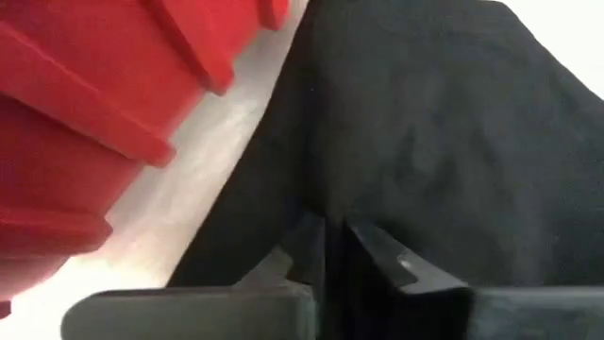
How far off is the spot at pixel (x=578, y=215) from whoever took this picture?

112mm.

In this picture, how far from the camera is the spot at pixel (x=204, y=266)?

109mm.

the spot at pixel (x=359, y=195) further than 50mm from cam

Yes.

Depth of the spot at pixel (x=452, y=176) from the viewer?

116mm.

